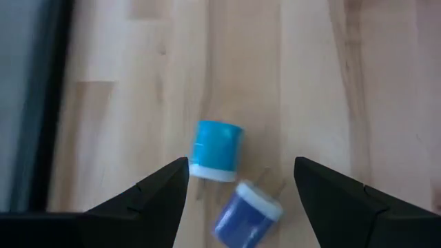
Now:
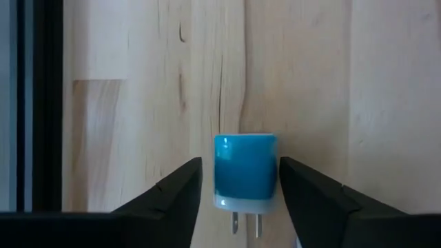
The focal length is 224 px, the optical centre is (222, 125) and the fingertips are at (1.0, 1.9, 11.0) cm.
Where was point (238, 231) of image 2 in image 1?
[200, 197]
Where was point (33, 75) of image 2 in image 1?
[46, 74]
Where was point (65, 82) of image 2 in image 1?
[68, 83]
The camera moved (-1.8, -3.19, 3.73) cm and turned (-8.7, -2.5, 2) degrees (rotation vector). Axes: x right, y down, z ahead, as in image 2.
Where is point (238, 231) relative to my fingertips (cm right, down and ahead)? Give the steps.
In image 1: (200, 197)
Lens distortion: small
With the camera's turn undone = (200, 197) rotated by (8.7, 2.5, -2) degrees = (212, 161)
Disparity in y = 161 - 231 = -70 px
Pixels from centre = 161 - 125 = 36 px
Depth = (focal length × move down - pixels from centre × move ahead) / disparity = (224 × (-3.19) - 36 × 3.73) / (-70) = (-714.56 - 134.28) / (-70) = -848.84 / (-70) = 12.1 cm
Right of the camera = (x - centre x) × depth / focal length = (238 - 222) × 12.1 / 224 = 0.9 cm
Down from the camera = (y - centre y) × depth / focal length = (231 - 125) × 12.1 / 224 = 5.7 cm
Offset = (right, down, depth) - fingertips = (0.9, 5.7, 12.1) - (1.0, 1.9, 11.0) = (-0.1, 3.8, 1.1) cm
If I closed now, would that point be between the fingertips? no
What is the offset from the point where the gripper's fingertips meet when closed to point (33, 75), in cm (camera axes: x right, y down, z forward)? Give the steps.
In image 1: (46, 74)
Lens distortion: small
With the camera's turn undone = (46, 74) rotated by (8.7, 2.5, -2) degrees = (52, 45)
Disparity in y = 45 - 75 = -30 px
Pixels from centre = 45 - 125 = -80 px
Depth = (focal length × move down - pixels from centre × move ahead) / disparity = (224 × (-3.19) - (-80) × 3.73) / (-30) = (-714.56 - (-298.4)) / (-30) = -416.16 / (-30) = 13.9 cm
Right of the camera ≈ -11.9 cm
Down from the camera ≈ -3.2 cm
Offset = (right, down, depth) - fingertips = (-11.9, -3.2, 13.9) - (1.0, 1.9, 11.0) = (-12.9, -5.1, 2.9) cm
If I closed now, would that point be between the fingertips? no
